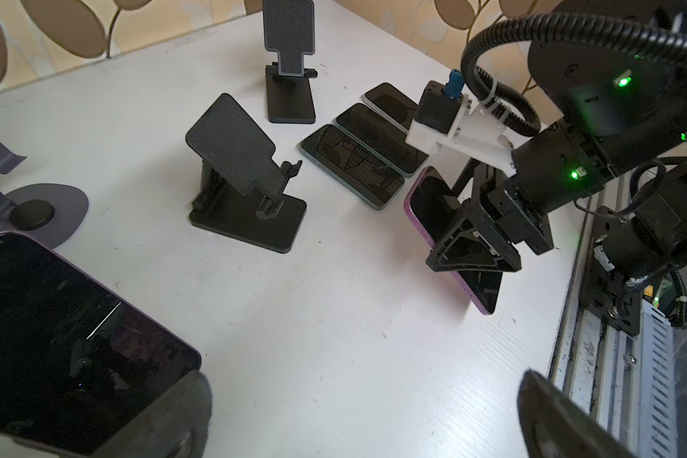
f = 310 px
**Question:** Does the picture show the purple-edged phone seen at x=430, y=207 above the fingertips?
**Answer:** Yes.

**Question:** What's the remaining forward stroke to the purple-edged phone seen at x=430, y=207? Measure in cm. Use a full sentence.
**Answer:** The purple-edged phone seen at x=430, y=207 lies ahead of the gripper tips, along the gripper axis, by 21.0 cm.

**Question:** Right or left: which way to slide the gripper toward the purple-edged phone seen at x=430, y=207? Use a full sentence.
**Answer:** From the hand's current position, the purple-edged phone seen at x=430, y=207 is to the right.

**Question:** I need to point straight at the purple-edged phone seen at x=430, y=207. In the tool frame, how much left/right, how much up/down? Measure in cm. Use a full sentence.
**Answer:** Aligning the claw with the purple-edged phone seen at x=430, y=207 in the gripper's frame takes 6.5 cm right and 4.4 cm down.

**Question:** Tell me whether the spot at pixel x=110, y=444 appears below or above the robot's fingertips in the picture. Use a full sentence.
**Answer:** The spot at pixel x=110, y=444 appears below the robot's fingertips in the picture.

